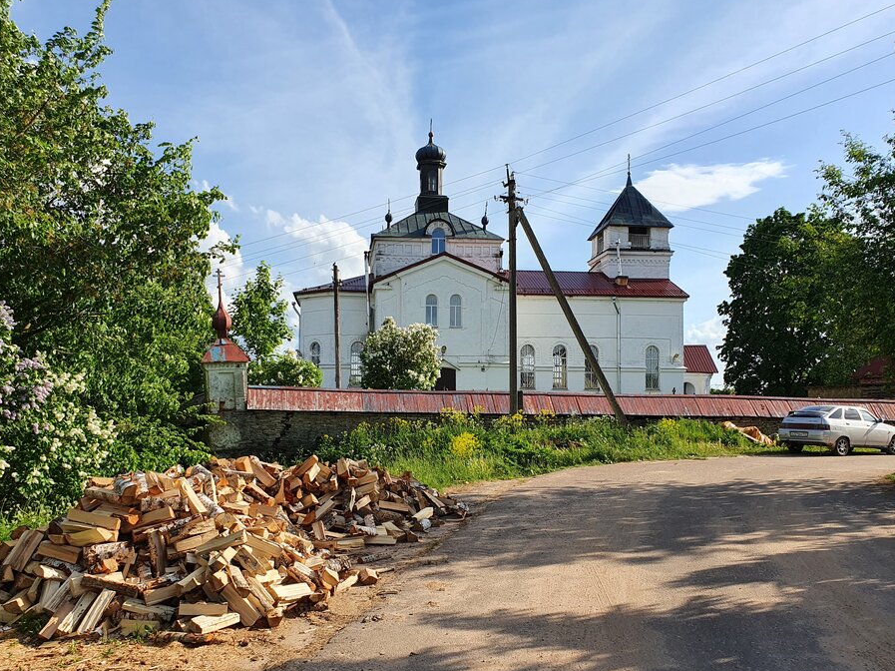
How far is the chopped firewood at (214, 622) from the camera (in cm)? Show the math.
Edges: (188, 626), (240, 620)
Actual span ≈ 40.1 cm
Span in pixels = √((240 - 188)² + (626 - 620)²) = 52 px
Focal length ≈ 710 px
Distance = focal length × actual span / span in pixels = 710 × 40.1 / 52 = 547.5 cm
